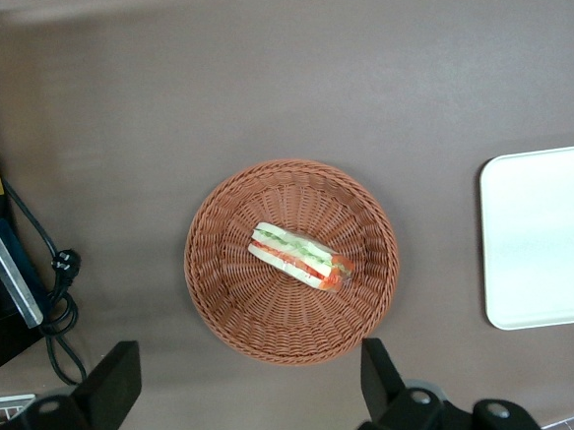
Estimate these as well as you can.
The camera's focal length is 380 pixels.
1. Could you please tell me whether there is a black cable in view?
Yes, there is a black cable in view.
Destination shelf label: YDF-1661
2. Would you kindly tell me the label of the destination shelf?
The destination shelf label is YDF-1661.
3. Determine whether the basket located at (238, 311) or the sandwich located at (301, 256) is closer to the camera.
sandwich
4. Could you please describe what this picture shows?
A wrapped sandwich sits in a round woven basket on a grey surface, with a white rectangular object to the right, a coiled black cable to the left, and black gripper parts along the bottom edge.
